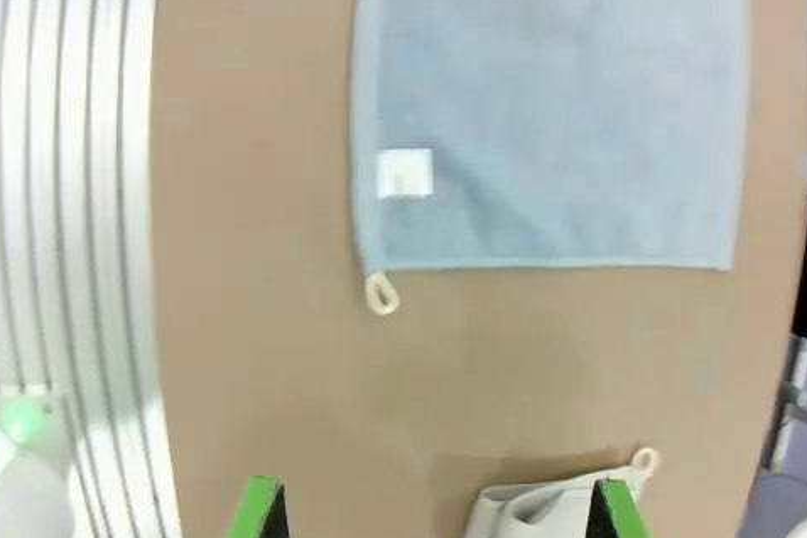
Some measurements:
Prompt: What's the depth of the small white label in this frame (centimetres)?
Response: It's 40.9 cm away.

Prompt: What's the range from the camera to the blue towel at (551, 76) (centimetres)?
Response: Maybe 42.2 cm.

Prompt: Find the true width of the small white label. (Unit: centimetres)
Response: About 3.8 cm.

